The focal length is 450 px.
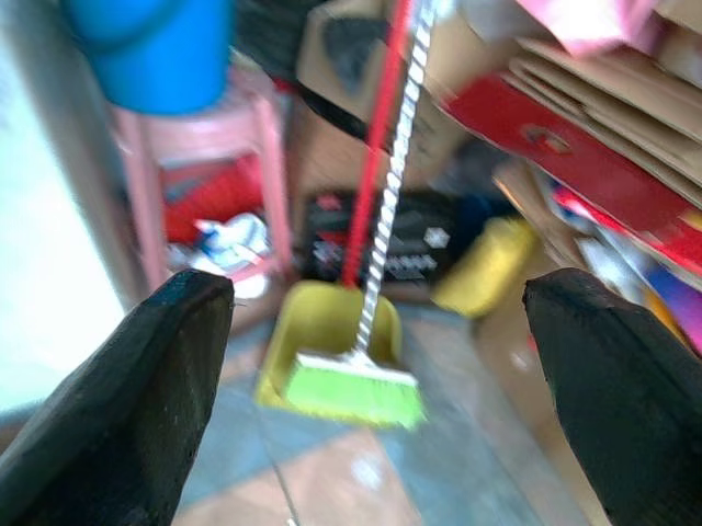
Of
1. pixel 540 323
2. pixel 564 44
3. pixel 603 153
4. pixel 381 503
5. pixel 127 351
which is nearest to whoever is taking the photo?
pixel 127 351

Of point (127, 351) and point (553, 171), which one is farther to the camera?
point (553, 171)

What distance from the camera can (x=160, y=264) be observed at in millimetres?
853

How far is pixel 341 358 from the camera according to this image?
81.6 cm

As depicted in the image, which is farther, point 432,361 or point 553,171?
point 432,361

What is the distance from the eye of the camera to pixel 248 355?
901 millimetres

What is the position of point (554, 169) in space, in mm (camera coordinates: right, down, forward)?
(192, -84, 419)

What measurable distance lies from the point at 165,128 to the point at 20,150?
26.2 cm

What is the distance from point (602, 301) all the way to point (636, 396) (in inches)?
0.74

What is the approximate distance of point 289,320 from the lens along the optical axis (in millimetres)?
887

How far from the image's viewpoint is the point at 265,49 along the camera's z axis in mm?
850

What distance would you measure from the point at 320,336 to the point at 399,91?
0.495 m

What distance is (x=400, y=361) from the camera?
0.865 meters

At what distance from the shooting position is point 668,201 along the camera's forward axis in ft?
1.201

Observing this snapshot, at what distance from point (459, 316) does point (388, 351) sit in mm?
218

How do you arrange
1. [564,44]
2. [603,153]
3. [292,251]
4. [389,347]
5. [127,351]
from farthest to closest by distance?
[292,251], [389,347], [564,44], [603,153], [127,351]

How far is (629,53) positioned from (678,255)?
0.299 metres

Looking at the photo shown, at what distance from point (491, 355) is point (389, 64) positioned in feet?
1.954

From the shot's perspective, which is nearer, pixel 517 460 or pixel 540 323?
pixel 540 323

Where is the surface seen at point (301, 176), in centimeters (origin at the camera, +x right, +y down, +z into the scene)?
(-10.9, -17.5, 96.4)

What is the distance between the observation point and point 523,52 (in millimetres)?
512

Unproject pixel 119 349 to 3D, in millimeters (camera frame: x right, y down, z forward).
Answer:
(-34, 13, 65)

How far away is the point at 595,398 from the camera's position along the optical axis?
7.5cm
